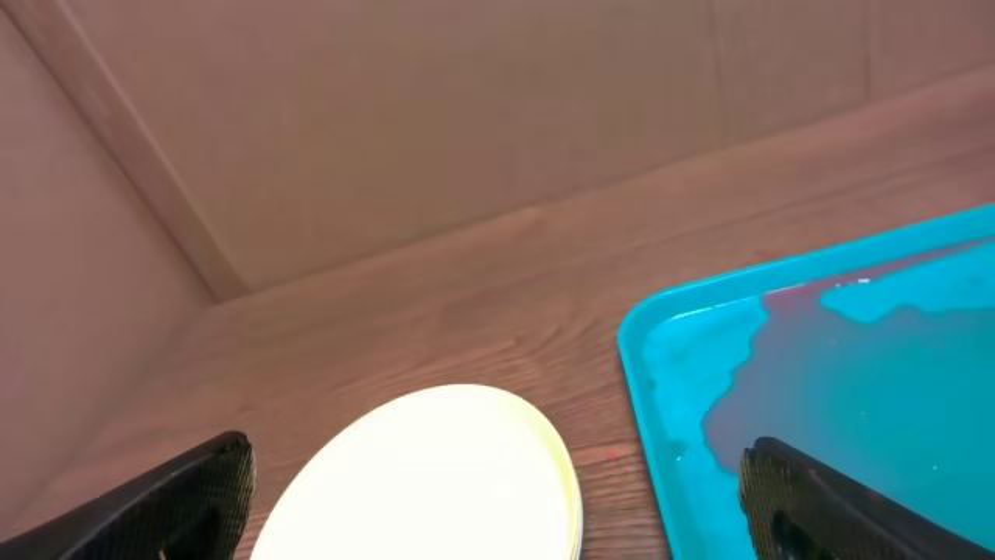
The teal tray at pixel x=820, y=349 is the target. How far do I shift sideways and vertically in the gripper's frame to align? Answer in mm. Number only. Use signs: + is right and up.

[187, -92]

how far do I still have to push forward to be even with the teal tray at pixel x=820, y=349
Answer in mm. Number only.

175

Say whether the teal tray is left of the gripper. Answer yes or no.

no

